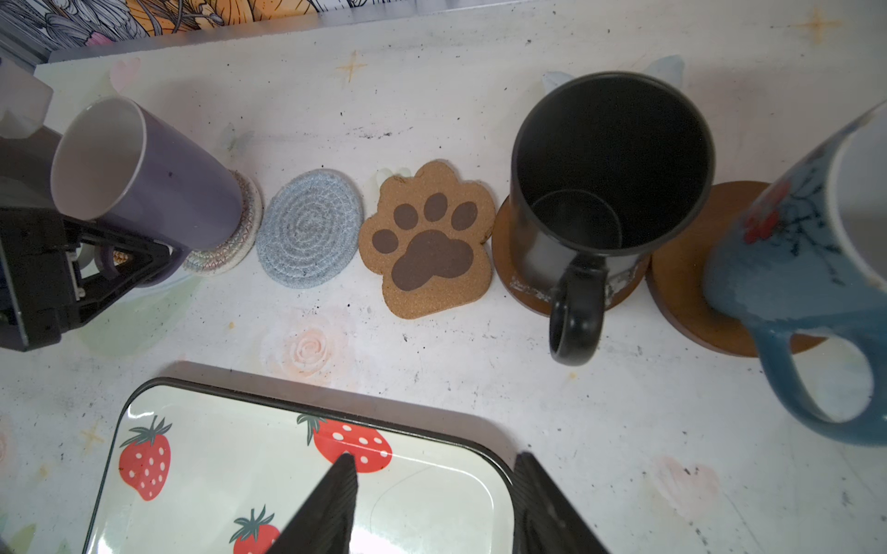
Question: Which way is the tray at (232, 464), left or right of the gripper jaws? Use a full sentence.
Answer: The lateral correction needed for the tray at (232, 464) is to the left.

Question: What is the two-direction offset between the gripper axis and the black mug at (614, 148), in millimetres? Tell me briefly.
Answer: Shift 102 mm right and 77 mm up.

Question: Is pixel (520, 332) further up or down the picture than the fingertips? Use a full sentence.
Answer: Pixel (520, 332) is further up in the picture.

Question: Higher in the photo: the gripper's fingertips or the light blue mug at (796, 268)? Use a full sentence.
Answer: In the photo, the light blue mug at (796, 268) appears higher than the gripper's fingertips.

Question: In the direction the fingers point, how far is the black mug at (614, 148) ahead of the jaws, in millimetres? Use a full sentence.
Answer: Along the gripper's pointing direction, the black mug at (614, 148) lies ahead of the fingertips by 125 mm.

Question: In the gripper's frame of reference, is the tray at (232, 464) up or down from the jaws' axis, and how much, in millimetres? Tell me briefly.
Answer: Go 151 mm down.

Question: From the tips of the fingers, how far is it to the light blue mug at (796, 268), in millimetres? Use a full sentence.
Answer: From the fingertips, the distance to the light blue mug at (796, 268) comes to 158 mm.

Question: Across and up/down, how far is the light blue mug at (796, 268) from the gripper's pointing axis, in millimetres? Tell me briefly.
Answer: Move the gripper 144 mm right and 41 mm up.

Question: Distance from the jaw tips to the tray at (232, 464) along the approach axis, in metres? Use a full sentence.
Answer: Counting only the direction the gripper points, the tray at (232, 464) is ahead of the jaw tips by 0.113 m.

